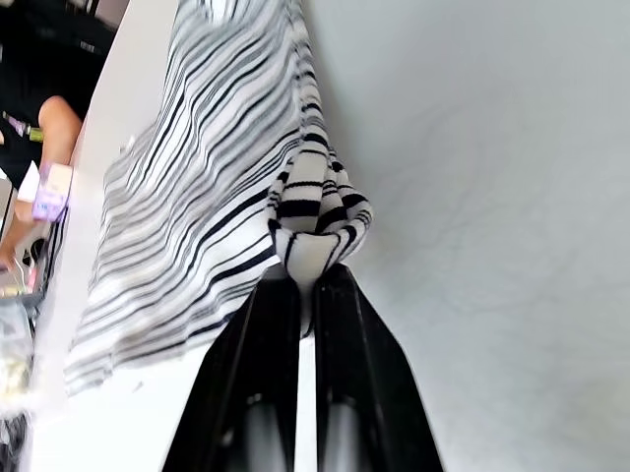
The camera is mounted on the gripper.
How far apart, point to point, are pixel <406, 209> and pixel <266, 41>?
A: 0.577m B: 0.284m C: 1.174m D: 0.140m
D
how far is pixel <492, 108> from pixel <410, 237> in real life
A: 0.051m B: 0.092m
A
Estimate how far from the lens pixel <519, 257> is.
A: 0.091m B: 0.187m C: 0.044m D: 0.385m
A
